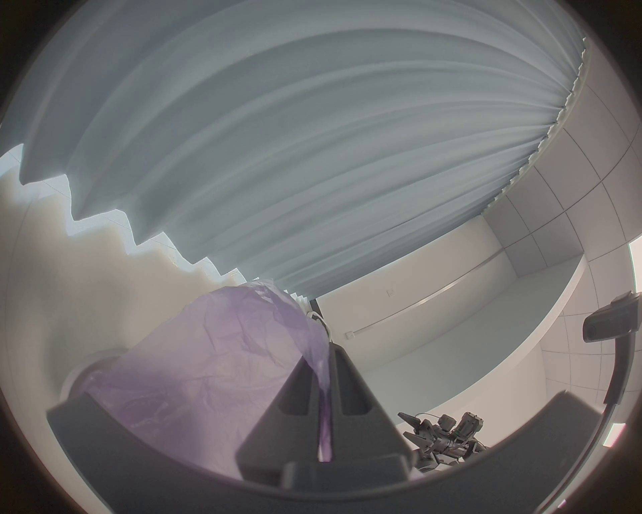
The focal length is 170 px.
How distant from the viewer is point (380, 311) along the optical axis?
182.9 cm

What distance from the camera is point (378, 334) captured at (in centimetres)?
178.2

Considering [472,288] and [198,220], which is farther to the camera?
[472,288]

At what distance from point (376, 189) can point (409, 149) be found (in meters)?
0.20

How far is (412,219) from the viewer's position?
3.385 feet

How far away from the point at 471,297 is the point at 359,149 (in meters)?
2.14

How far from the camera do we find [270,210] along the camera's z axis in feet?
1.66

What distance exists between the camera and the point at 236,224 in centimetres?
50.1

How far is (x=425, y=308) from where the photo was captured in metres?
1.72

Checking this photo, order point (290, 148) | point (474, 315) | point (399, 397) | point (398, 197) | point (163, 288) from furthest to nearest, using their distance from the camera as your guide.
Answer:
point (474, 315)
point (399, 397)
point (398, 197)
point (163, 288)
point (290, 148)

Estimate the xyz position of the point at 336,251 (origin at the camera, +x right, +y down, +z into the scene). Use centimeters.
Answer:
(9.5, -3.6, 102.8)

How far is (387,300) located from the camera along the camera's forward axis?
183.8 centimetres

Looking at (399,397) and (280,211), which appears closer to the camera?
(280,211)

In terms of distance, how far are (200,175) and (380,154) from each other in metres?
0.50

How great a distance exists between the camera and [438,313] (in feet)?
5.45

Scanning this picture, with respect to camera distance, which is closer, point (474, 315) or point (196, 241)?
point (196, 241)

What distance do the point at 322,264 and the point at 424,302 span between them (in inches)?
54.90

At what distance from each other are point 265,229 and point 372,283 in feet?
5.15

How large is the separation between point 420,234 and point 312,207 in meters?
1.15

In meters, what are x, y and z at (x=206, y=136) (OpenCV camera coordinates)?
(-0.241, -0.254, 0.276)

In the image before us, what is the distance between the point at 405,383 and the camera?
124.0 centimetres

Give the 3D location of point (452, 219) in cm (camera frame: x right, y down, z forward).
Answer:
(122.1, -34.8, 134.9)

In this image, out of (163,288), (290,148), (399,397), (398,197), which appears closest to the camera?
(290,148)
